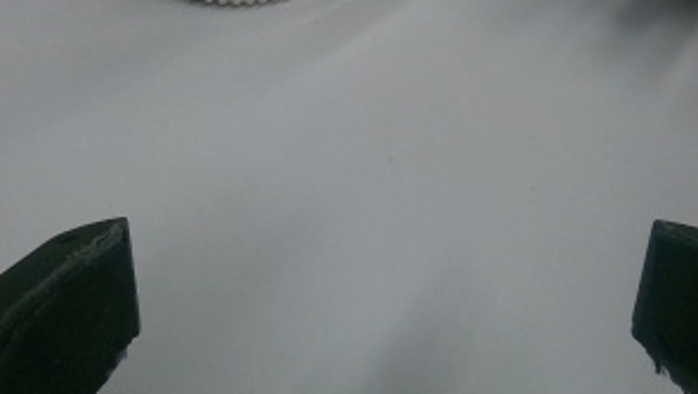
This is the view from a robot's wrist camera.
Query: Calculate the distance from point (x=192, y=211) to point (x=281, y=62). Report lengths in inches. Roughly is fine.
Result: 4 inches
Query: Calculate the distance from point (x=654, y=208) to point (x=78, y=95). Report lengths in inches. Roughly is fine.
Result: 10 inches
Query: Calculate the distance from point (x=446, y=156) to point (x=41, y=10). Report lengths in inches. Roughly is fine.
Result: 8 inches
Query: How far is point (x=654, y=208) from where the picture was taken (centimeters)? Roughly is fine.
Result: 22 centimeters
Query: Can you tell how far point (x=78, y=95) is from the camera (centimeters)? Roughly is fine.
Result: 21 centimeters
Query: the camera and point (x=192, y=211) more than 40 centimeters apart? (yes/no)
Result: no
